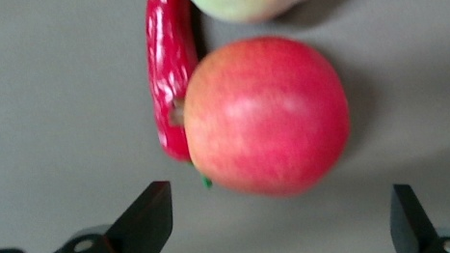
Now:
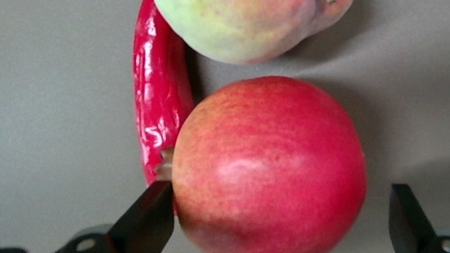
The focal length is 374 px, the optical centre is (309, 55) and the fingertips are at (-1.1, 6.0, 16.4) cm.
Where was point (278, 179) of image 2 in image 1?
[274, 113]
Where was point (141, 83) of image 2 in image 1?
[153, 43]
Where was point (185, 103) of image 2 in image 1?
[192, 63]
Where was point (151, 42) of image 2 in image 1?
[162, 7]
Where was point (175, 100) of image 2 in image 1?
[184, 59]
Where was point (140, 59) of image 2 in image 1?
[152, 22]
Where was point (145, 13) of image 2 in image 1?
out of view
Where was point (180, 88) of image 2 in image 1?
[188, 49]
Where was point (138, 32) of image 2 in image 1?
out of view
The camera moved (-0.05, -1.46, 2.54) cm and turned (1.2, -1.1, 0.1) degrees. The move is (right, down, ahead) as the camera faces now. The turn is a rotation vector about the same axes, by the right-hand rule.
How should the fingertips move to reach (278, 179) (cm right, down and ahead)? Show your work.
Same point in image 1: (274, 113)
Lens distortion: small
Corrected for the turn = (274, 113) rotated by (-1.2, 1.1, -0.1) degrees = (281, 121)
Shift in y = 121 - 179 = -58 px
Pixels from centre = 121 - 55 = 66 px
Depth = (focal length · move down - pixels from centre · move ahead) / shift = (374 · (-1.46) - 66 · 2.54) / (-58) = (-546.04 - 167.64) / (-58) = -713.68 / (-58) = 12.3 cm
Right of the camera = (x - centre x) · depth / focal length = (278 - 309) · 12.3 / 374 = -1.0 cm
Down from the camera = (y - centre y) · depth / focal length = (179 - 55) · 12.3 / 374 = 4.1 cm
From the fingertips = (right, down, depth) - fingertips = (-1.0, 4.1, 12.3) - (-1.1, 6.0, 16.4) = (0.1, -1.9, -4.1) cm
Between the fingers? no
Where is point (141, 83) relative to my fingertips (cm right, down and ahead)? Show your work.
Same point in image 1: (153, 43)
Lens distortion: small
Corrected for the turn = (153, 43) rotated by (-1.2, 1.1, -0.1) degrees = (161, 51)
Shift in y = 51 - 83 = -32 px
Pixels from centre = 51 - 55 = -4 px
Depth = (focal length · move down - pixels from centre · move ahead) / shift = (374 · (-1.46) - (-4) · 2.54) / (-32) = (-546.04 - (-10.16)) / (-32) = -535.88 / (-32) = 16.7 cm
Right of the camera = (x - centre x) · depth / focal length = (141 - 309) · 16.7 / 374 = -7.5 cm
Down from the camera = (y - centre y) · depth / focal length = (83 - 55) · 16.7 / 374 = 1.3 cm
From the fingertips = (right, down, depth) - fingertips = (-7.5, 1.3, 16.7) - (-1.1, 6.0, 16.4) = (-6.4, -4.7, 0.3) cm
Between the fingers? no
